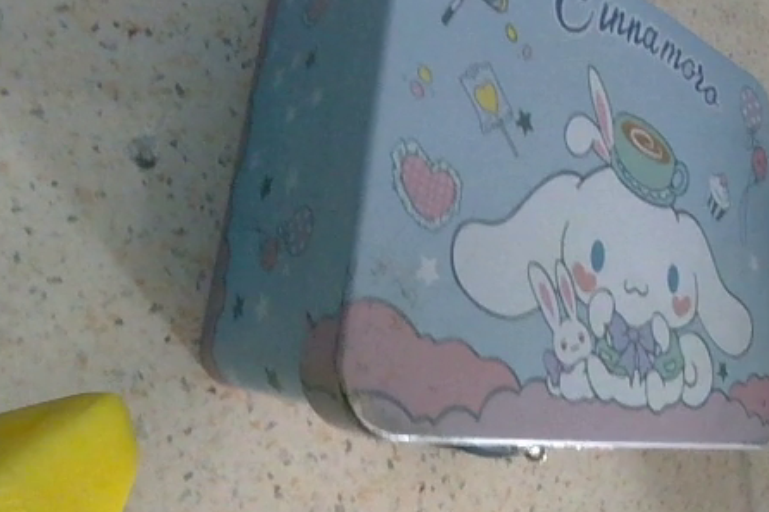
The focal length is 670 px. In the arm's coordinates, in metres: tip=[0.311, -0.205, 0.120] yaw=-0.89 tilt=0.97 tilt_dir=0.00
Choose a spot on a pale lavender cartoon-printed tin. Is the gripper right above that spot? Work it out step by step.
Pale lavender cartoon-printed tin: at (500, 230)
Spot straight below the gripper: (319, 408)
Offset right in the picture: about 0.040 m
Offset up in the picture: about 0.036 m
Picture right, in the arm's axes = (cos(yaw), sin(yaw)) = (cos(-0.89), sin(-0.89)) = (0.629, -0.777)
Picture up, in the arm's axes = (-sin(yaw), cos(yaw)) = (0.777, 0.629)
Move = offset right * picture right + offset up * picture up = 0.040 * (0.629, -0.777) + 0.036 * (0.777, 0.629) = (0.053, -0.008) m
Target = tip + move = (0.311, -0.205) + (0.053, -0.008) = (0.364, -0.213) m
Distance to move = sqrt(0.053^2 + (-0.008)^2) = 0.054 m
Lined up (within 0.02 m)? 0.054 >= 0.02, so no
